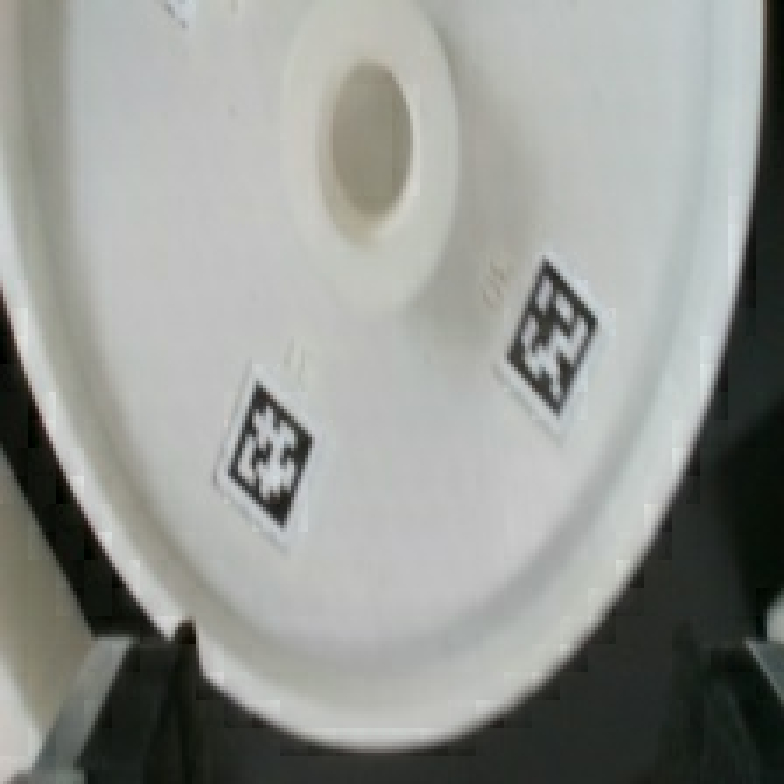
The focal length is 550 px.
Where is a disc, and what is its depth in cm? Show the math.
Pixel: (372, 348)
Opposite edges: (29, 374), (712, 374)
Apparent span = 712 - 29 = 683 px
Physical span ≈ 19.5 cm
Distance from the camera = focal length * physical span / apparent span = 550 * 19.5 / 683 = 15.7 cm
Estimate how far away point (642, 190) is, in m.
0.157
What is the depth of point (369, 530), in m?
0.173
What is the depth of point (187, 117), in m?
0.149
